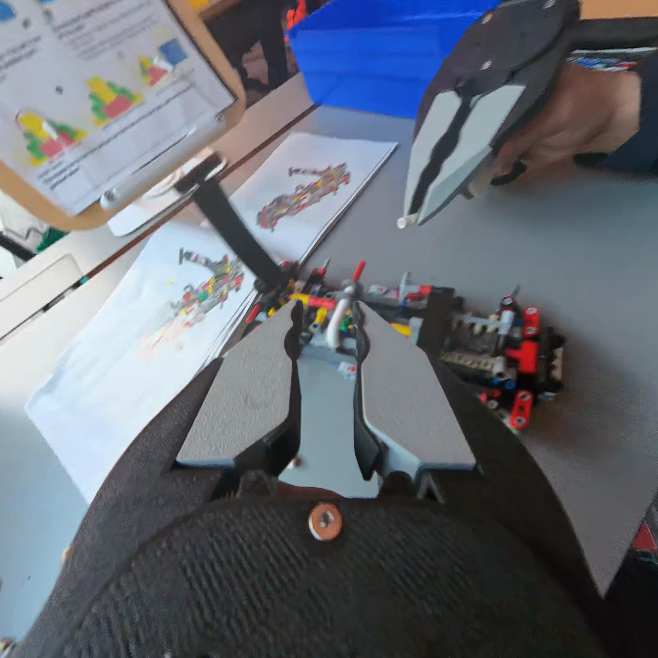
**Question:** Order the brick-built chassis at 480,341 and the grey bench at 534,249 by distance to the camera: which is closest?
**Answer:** brick-built chassis

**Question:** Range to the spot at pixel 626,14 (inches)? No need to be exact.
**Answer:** 13

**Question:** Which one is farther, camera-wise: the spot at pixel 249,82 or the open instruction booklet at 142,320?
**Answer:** spot at pixel 249,82

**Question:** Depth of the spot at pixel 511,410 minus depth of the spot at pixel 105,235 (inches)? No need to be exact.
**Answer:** -11

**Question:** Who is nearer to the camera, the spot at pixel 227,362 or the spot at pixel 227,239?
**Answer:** spot at pixel 227,362

